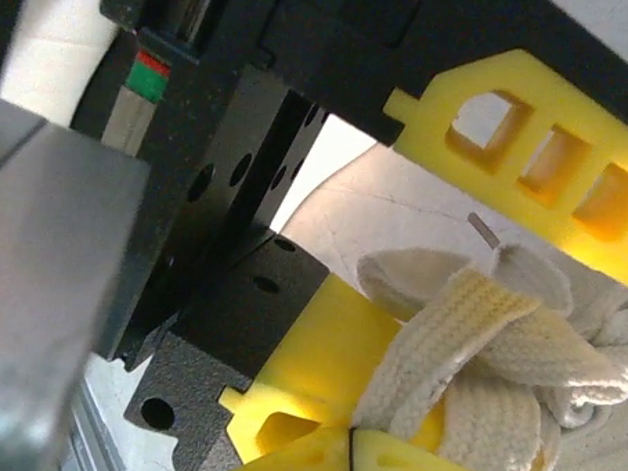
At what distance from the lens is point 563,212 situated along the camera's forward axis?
0.260 feet

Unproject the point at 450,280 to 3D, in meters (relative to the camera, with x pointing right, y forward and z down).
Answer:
(0.026, 0.102, 0.009)

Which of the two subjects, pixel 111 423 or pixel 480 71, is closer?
pixel 480 71

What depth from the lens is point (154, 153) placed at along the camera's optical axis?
77 millimetres

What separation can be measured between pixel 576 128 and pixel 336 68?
0.113 feet

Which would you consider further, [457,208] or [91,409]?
[91,409]

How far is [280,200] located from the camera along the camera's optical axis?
0.132 m

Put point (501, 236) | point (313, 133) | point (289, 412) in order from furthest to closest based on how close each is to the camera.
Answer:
point (501, 236), point (313, 133), point (289, 412)

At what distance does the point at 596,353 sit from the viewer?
0.104m

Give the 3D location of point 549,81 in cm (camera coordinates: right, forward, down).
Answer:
(3.2, 7.2, -2.1)

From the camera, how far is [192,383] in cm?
9.2

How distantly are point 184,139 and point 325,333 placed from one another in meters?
0.049

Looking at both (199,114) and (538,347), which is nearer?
(199,114)

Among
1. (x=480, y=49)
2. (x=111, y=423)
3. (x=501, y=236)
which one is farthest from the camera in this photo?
(x=111, y=423)

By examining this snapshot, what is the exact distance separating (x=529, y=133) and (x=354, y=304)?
0.057 meters

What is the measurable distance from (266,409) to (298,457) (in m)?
0.014

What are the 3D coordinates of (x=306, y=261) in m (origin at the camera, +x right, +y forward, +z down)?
(-0.002, 0.129, 0.006)

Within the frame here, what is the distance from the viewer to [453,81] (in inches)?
2.81

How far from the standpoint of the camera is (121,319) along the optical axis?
0.283 ft

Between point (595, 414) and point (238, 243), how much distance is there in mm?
94

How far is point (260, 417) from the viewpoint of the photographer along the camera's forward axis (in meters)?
0.092

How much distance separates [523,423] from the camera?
9.7 cm

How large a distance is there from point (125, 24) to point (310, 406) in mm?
64
